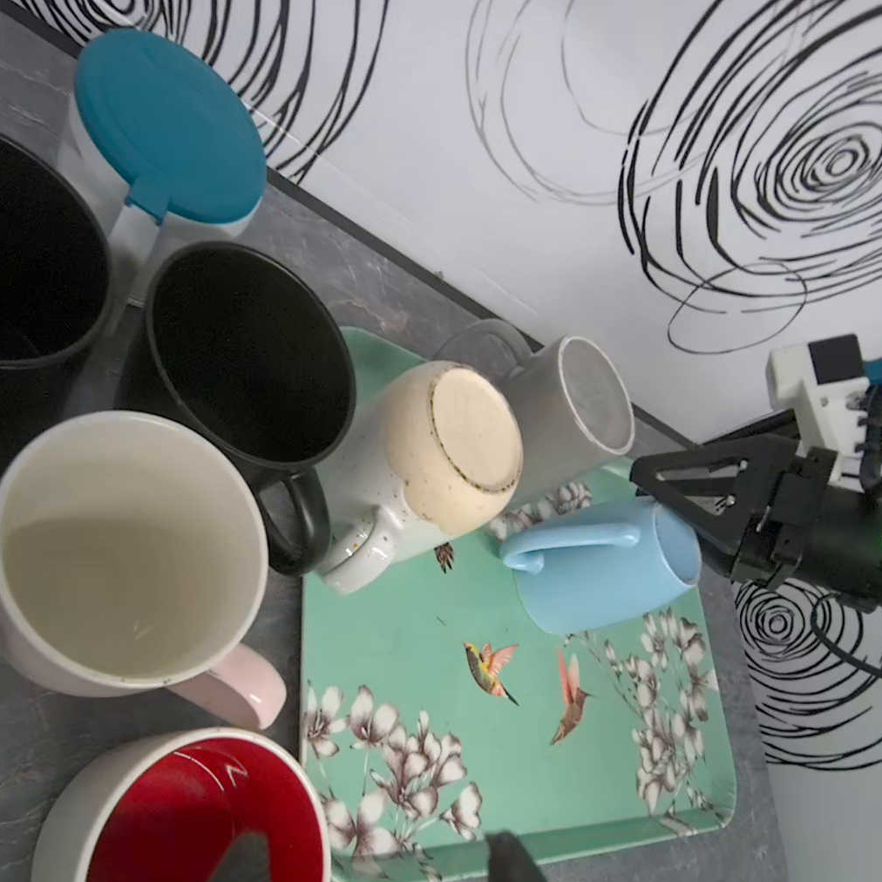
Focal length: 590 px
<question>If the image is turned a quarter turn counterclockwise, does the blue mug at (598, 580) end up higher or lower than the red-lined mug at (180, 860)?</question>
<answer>higher</answer>
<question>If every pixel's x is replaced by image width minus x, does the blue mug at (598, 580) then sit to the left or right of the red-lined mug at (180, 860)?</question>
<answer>left</answer>
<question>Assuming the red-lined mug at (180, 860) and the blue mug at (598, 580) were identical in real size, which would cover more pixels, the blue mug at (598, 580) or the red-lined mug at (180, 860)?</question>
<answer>the red-lined mug</answer>
